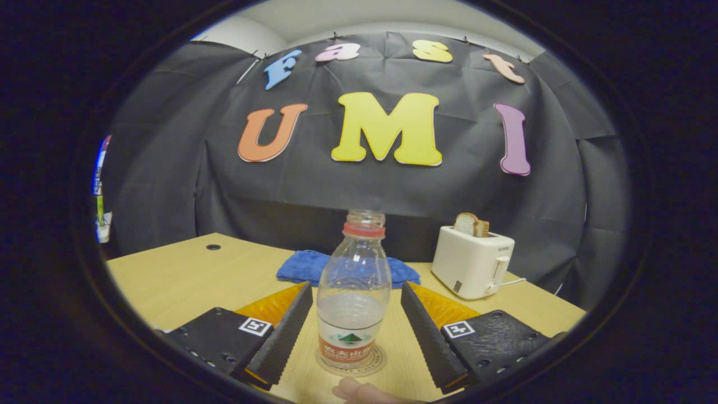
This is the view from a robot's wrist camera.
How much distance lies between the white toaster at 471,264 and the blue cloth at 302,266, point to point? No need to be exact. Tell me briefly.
Going straight from the white toaster at 471,264 to the blue cloth at 302,266 covers 37 centimeters.
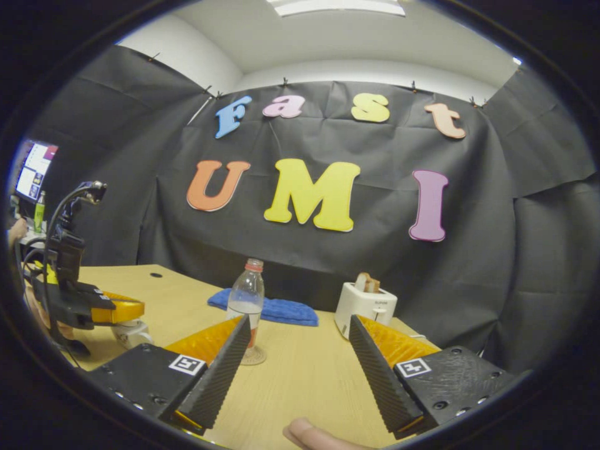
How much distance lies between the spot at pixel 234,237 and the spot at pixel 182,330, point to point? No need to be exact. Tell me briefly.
Going straight from the spot at pixel 234,237 to the spot at pixel 182,330 covers 52 centimeters.
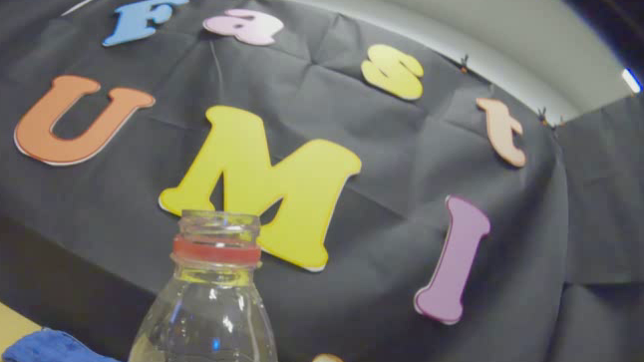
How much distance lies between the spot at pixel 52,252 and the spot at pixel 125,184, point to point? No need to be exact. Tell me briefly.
Going straight from the spot at pixel 52,252 to the spot at pixel 125,184 covers 23 centimeters.
